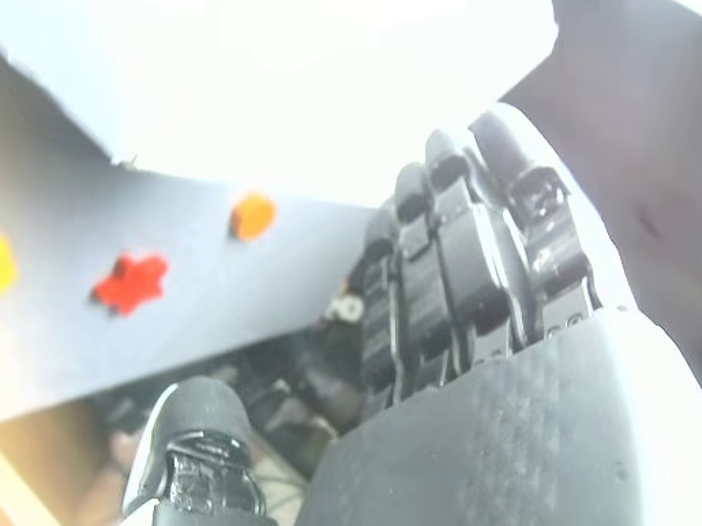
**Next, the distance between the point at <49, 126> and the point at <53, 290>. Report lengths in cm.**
about 14.2 centimetres

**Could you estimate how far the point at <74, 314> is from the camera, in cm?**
about 41.7 centimetres

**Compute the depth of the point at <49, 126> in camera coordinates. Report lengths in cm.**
about 30.5 centimetres

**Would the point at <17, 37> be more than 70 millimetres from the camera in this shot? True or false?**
true

